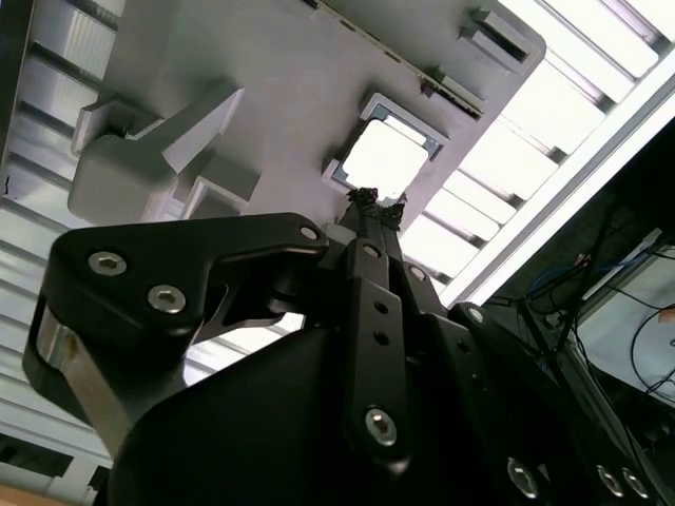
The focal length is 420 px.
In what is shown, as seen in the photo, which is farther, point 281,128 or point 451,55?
point 281,128

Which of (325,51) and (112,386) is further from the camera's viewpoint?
(325,51)

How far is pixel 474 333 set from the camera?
0.11 meters

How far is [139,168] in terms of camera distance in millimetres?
138

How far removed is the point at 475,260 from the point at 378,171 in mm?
116

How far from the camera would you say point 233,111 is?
0.855 feet

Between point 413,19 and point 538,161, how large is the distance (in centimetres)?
12.6

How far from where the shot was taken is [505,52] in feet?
0.72

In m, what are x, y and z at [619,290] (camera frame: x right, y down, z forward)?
(0.816, 0.113, 1.190)

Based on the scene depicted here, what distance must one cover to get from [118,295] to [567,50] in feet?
0.91

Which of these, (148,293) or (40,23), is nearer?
(148,293)

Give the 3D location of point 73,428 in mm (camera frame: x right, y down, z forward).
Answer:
(-280, 190, 442)

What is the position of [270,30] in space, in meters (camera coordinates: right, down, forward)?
(-0.037, -0.126, 0.237)

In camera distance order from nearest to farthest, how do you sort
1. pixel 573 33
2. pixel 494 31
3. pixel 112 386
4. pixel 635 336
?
pixel 112 386 < pixel 494 31 < pixel 573 33 < pixel 635 336

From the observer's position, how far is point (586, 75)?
25.2cm

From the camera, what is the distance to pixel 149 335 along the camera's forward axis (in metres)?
0.07

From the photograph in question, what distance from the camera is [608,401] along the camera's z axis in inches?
42.98

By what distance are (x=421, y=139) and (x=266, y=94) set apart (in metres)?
0.10

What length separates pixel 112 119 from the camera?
25.2 cm

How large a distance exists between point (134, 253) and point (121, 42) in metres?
0.22

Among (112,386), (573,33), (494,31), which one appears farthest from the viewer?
(573,33)

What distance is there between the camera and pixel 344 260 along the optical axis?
0.12m

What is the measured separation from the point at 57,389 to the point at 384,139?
0.705ft
